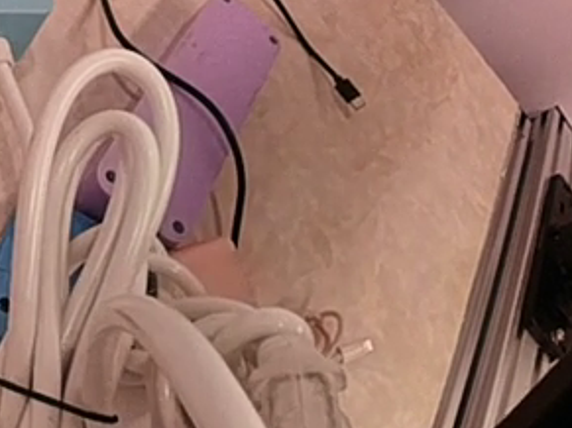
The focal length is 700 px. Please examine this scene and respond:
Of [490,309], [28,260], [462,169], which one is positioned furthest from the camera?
[462,169]

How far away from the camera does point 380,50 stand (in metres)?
0.519

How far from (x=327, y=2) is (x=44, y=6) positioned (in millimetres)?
272

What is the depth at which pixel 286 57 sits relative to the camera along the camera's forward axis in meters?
0.439

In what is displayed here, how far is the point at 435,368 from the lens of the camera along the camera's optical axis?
1.387 feet

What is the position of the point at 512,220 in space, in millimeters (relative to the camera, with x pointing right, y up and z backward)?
(187, -4, -557)

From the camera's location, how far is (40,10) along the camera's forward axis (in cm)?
26.1

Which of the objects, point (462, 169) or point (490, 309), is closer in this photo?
point (490, 309)

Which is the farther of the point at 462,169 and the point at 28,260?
the point at 462,169

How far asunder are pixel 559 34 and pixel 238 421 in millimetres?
672

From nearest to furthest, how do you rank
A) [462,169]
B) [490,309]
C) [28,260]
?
[28,260] < [490,309] < [462,169]

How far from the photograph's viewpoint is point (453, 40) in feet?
2.002

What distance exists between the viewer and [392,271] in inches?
16.88

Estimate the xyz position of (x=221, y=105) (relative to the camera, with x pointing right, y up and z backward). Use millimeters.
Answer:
(-34, 57, -360)

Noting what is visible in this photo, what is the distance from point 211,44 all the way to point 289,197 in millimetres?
96

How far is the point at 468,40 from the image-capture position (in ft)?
2.270

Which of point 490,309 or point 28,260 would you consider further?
point 490,309

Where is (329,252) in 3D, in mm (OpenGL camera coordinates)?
(25, -22, -398)

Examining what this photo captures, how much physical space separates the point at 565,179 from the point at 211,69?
417 millimetres

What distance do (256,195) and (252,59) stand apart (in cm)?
7.9

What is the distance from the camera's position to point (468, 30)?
0.686 m

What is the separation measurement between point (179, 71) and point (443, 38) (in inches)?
12.69

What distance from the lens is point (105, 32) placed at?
1.142 feet
